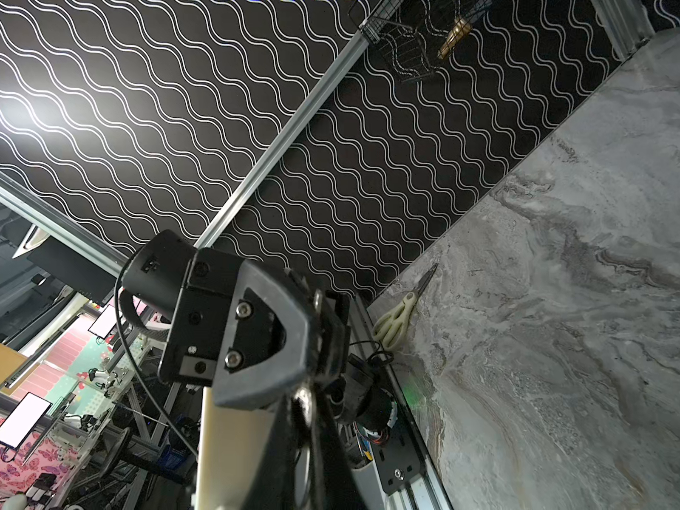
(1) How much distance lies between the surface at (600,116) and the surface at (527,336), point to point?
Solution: roughly 40.7 centimeters
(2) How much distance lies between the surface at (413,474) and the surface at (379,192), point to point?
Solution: roughly 48.4 centimeters
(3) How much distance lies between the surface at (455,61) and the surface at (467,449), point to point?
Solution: roughly 62.4 centimeters
